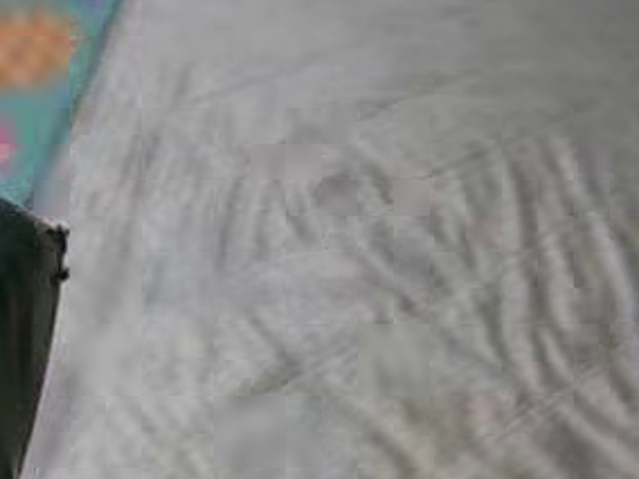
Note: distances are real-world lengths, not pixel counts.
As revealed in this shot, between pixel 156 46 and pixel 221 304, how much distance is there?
32.3cm

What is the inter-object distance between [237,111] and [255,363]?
26.9cm

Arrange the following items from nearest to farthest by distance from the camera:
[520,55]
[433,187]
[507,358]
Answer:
[507,358], [433,187], [520,55]

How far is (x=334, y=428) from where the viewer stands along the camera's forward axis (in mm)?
525

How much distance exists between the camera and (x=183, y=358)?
548mm

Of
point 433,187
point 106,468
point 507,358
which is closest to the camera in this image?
point 106,468

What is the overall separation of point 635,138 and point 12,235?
77.0 cm

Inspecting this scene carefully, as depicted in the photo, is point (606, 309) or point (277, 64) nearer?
point (606, 309)

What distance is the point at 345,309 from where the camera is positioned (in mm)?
595

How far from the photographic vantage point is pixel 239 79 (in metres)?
0.79

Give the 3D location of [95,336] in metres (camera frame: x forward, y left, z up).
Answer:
(0.552, 0.135, -0.058)

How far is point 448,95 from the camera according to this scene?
0.81m

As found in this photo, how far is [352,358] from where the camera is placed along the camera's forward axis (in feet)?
1.85

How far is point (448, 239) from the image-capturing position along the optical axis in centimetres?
66.1

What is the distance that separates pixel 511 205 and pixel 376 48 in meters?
0.24

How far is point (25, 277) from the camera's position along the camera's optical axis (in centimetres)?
8.8

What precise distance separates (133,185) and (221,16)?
268 millimetres

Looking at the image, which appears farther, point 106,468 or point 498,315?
point 498,315

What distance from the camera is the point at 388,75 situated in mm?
823

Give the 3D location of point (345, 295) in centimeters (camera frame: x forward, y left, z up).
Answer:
(60.4, -1.6, -3.7)

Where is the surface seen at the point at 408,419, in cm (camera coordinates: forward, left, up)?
(53.5, -5.0, -10.3)

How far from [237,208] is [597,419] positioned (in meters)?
0.28

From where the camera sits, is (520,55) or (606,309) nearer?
(606,309)
